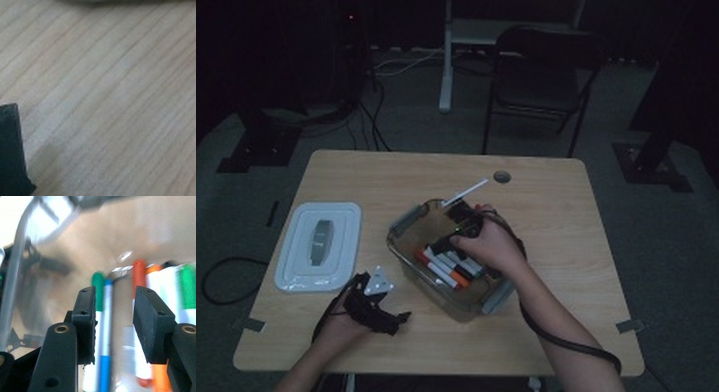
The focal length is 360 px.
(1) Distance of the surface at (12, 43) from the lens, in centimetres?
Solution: approximately 12.5 centimeters
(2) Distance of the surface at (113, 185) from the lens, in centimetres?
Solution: approximately 9.9 centimeters
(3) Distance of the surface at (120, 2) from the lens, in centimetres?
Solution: approximately 12.6 centimeters
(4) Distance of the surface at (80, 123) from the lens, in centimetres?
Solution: approximately 10.8 centimeters
